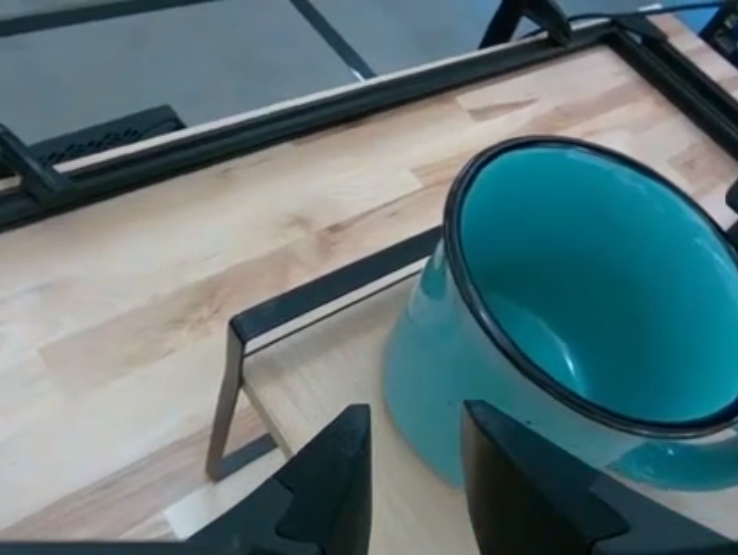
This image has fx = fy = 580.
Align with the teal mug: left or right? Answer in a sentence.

It's right for the teal mug.

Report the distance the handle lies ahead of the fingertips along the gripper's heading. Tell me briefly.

6.8 cm ahead.

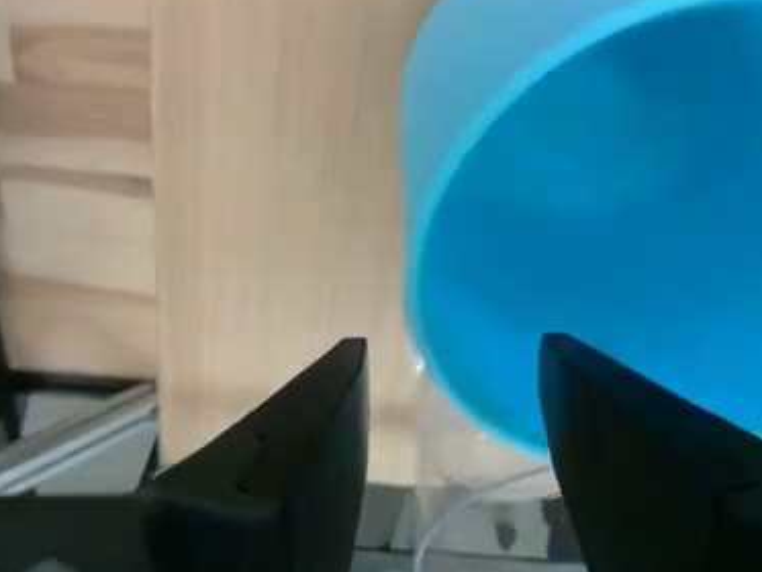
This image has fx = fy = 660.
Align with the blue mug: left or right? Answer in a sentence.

It's right for the blue mug.

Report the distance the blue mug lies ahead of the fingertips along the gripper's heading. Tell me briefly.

6.7 cm ahead.

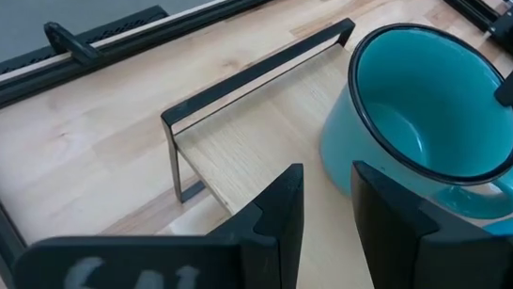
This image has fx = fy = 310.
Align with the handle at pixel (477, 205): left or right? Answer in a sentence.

It's right for the handle at pixel (477, 205).

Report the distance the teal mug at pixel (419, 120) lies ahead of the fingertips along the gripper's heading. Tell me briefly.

14.4 cm ahead.

